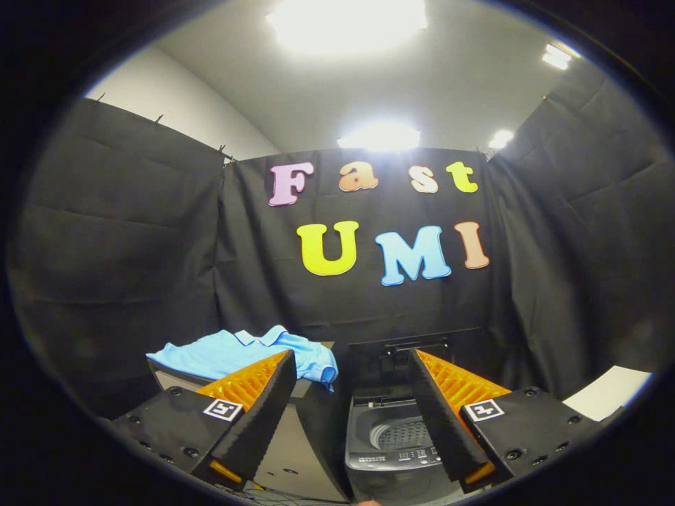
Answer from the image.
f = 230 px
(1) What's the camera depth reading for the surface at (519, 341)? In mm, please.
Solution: 785 mm
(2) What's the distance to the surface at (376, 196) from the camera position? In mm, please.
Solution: 1229 mm
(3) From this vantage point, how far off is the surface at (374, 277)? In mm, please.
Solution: 1108 mm
